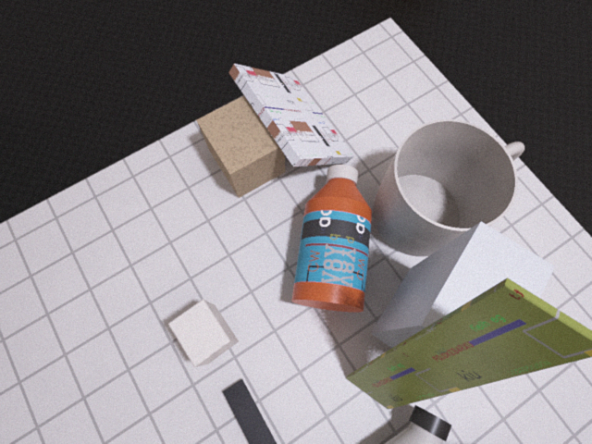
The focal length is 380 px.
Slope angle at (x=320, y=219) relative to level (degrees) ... 32°
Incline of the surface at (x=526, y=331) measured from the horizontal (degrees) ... 74°
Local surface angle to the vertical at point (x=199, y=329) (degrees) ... 90°
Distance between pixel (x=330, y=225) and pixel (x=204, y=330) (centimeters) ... 13.4 cm
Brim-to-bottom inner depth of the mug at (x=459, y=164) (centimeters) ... 9.7 cm
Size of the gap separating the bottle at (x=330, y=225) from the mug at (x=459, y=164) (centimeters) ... 0.8 cm
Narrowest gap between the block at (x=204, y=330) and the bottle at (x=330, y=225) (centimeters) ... 5.9 cm
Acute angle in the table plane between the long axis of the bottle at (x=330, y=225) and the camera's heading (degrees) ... 7°
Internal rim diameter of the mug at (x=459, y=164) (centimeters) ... 9.2 cm
